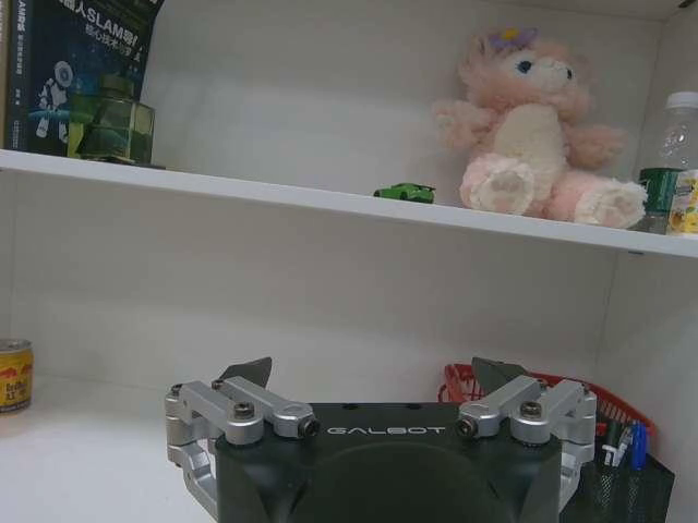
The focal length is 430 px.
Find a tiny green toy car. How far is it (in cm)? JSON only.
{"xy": [405, 193], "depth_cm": 48.3}
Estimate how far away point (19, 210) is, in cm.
68.9
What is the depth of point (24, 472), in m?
0.48
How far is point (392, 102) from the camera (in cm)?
65.6
